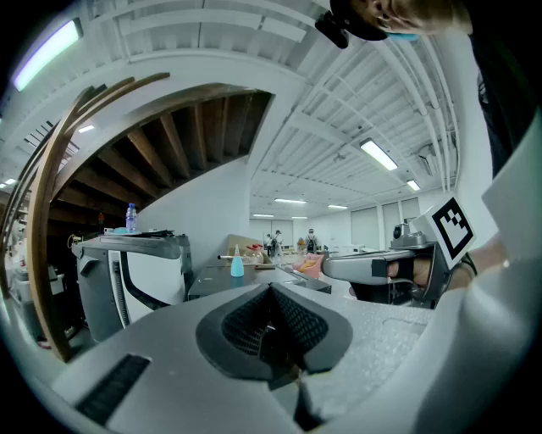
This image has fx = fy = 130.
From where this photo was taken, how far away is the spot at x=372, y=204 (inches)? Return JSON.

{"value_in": 173.0}

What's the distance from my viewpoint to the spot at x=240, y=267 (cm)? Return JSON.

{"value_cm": 77.7}

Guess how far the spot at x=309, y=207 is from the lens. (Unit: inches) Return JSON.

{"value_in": 192.6}

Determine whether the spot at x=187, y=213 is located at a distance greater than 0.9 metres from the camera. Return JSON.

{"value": true}

